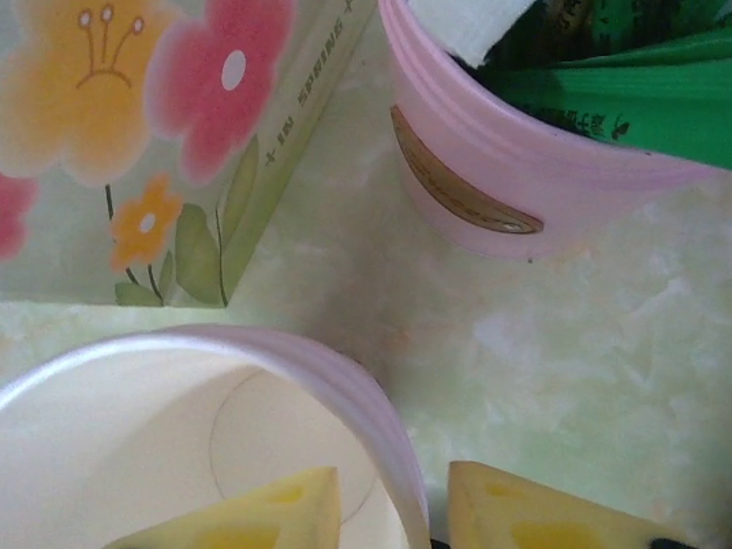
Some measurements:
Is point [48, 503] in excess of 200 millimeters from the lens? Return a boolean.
false
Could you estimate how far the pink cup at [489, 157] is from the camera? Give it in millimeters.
approx. 113 millimeters
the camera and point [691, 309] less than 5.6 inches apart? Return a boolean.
false
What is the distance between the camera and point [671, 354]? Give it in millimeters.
approx. 233 millimeters
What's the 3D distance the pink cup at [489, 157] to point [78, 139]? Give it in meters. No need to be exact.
approx. 0.09 meters
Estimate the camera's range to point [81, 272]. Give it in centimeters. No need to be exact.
approx. 14 centimeters
